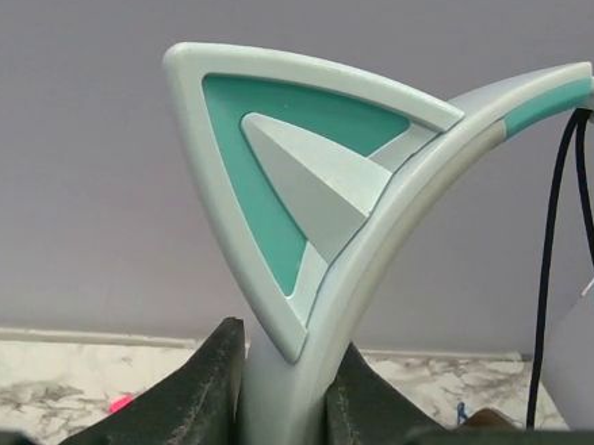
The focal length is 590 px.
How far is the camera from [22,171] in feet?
1.879

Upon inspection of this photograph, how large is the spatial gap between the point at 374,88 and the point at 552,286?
0.839 meters

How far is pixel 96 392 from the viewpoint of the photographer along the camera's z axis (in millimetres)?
655

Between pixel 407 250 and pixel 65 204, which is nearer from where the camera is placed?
pixel 65 204

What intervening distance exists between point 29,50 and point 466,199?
48.6 centimetres

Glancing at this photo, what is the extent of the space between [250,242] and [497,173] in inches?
25.04

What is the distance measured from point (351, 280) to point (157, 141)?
1.655 feet

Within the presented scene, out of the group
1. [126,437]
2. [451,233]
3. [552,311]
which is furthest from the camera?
[552,311]

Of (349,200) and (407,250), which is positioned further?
(407,250)

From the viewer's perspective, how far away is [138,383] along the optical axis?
68.3 centimetres

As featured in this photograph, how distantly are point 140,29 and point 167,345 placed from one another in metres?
0.397

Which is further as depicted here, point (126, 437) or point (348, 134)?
point (348, 134)

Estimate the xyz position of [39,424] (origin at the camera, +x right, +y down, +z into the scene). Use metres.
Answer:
(-0.270, 0.212, 0.606)

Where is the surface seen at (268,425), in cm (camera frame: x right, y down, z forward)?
(-0.5, 3.5, 10.0)

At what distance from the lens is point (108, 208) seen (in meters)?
0.619

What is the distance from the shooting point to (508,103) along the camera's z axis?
4.43 inches

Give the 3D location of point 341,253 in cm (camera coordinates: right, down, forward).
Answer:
(0.8, 0.6, 10.6)

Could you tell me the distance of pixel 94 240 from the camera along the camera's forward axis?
64.1cm

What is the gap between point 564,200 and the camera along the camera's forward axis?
0.743 meters

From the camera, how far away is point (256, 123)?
0.104m

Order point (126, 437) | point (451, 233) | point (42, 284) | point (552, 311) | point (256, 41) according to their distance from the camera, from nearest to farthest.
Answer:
point (126, 437), point (256, 41), point (42, 284), point (451, 233), point (552, 311)

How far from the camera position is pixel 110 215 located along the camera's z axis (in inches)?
24.57

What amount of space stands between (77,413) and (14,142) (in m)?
0.292
